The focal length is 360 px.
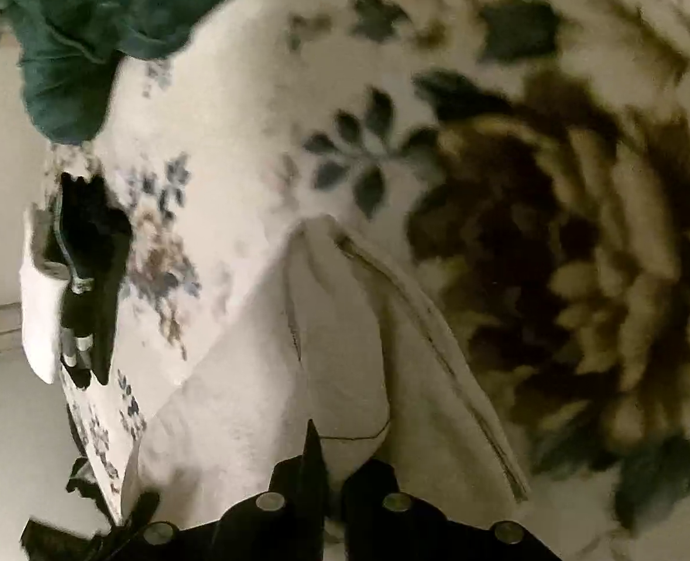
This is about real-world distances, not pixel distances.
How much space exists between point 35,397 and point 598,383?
110.59 inches

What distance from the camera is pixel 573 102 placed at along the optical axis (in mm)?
116

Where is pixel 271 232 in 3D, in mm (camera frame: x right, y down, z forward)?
(-47, -32, 228)

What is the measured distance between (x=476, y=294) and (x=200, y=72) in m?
0.315

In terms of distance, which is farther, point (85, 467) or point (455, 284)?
point (85, 467)

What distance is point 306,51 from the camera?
205 mm

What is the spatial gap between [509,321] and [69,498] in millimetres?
2539

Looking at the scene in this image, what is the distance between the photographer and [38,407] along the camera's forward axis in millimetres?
1648

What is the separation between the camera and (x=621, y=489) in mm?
100

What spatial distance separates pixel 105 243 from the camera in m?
0.383

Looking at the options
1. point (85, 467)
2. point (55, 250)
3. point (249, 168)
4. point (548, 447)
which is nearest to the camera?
point (548, 447)

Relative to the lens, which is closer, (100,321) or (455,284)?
(455,284)

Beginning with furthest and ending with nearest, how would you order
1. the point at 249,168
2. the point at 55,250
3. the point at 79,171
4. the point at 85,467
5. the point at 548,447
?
the point at 85,467 > the point at 79,171 > the point at 55,250 > the point at 249,168 > the point at 548,447

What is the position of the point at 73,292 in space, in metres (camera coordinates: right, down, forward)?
(-0.354, 0.001, 0.371)

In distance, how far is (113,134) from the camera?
44.0 cm

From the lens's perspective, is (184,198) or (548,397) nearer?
(548,397)

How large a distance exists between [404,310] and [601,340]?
0.090 metres

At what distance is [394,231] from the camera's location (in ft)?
0.574

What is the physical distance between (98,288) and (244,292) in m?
0.297

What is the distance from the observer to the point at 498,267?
0.143 m

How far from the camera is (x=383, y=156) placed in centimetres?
17.7

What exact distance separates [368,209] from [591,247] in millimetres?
110

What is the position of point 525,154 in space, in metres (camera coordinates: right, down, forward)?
(0.076, -0.056, 0.133)
